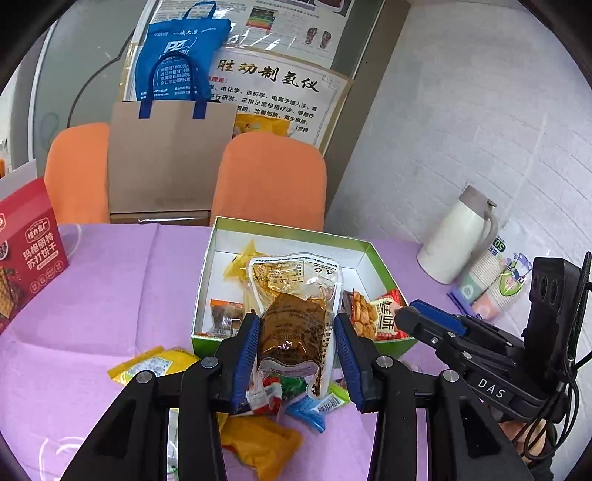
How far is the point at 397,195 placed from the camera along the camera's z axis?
0.770m

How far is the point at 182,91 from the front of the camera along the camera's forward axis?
21.31 inches

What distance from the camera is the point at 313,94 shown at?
77.4 centimetres

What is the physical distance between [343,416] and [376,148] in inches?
37.89

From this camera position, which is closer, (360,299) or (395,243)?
(360,299)

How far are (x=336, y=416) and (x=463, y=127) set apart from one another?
79.2 cm

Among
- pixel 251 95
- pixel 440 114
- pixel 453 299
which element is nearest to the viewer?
pixel 453 299

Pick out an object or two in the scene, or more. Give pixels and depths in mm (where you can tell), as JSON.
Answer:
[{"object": "red biscuit box", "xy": [26, 252]}, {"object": "paper bag", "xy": [162, 155], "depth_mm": 560}, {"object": "orange bag", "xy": [258, 444], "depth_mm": 148}, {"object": "open green box", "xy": [374, 252], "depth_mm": 392}, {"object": "white thermos", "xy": [459, 236], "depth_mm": 447}]

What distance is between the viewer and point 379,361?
0.252 feet

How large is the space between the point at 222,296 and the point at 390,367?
0.885 ft

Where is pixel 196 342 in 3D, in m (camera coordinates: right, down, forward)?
(-0.091, 0.074, 0.181)

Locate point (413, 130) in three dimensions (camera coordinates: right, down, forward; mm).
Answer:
(425, -478, 660)

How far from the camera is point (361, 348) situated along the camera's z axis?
88mm

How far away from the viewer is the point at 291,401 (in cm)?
20.8

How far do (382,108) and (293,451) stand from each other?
1118 mm

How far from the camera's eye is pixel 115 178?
524 millimetres

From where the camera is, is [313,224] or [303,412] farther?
[313,224]

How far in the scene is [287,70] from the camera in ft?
2.212
